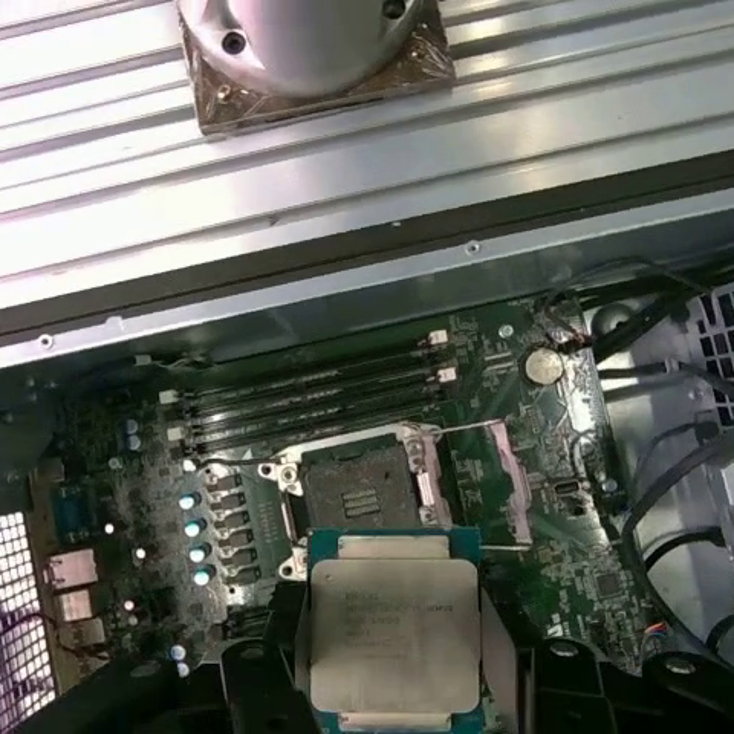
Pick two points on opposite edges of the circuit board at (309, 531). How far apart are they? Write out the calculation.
Actual size ≈ 28.0 cm
Opposite edges: (100, 568), (616, 477)
Apparent size = sqrt((616 - 100)^2 + (568 - 477)^2) = 524 px
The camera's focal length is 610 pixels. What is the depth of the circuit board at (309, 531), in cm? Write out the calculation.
Depth = focal length * actual size / apparent size = 610 * 28.0 / 524 = 32.6 cm
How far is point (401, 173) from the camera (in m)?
0.37
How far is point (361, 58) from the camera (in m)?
0.34
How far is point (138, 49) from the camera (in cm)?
38.2
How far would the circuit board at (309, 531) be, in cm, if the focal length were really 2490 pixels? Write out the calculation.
Depth = focal length * actual size / apparent size = 2490 * 28.0 / 524 = 133.1 cm
